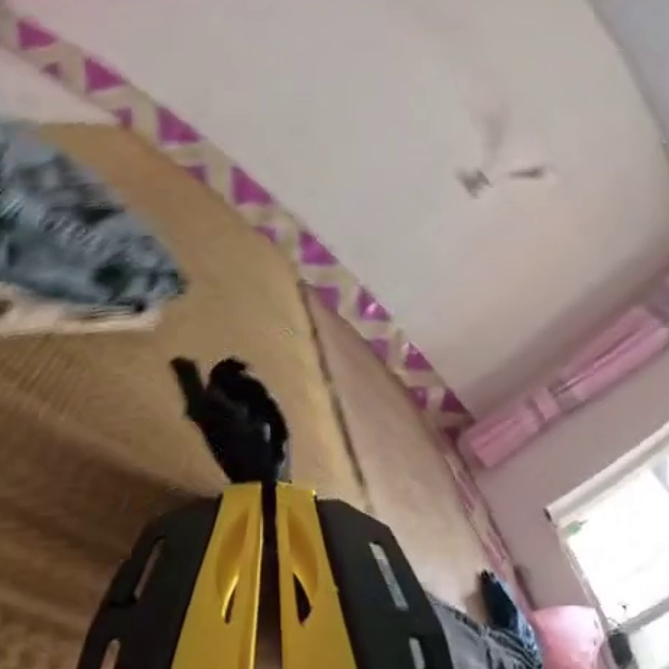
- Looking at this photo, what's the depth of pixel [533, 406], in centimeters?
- Roughly 297.4cm.
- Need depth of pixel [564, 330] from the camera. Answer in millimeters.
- It's 3191mm away.
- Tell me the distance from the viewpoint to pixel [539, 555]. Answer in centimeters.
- Depth: 232.1cm.
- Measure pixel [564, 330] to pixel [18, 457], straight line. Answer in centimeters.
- Close to 363.7cm.
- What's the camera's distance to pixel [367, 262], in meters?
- That's 2.786m.
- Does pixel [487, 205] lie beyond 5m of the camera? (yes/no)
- No.
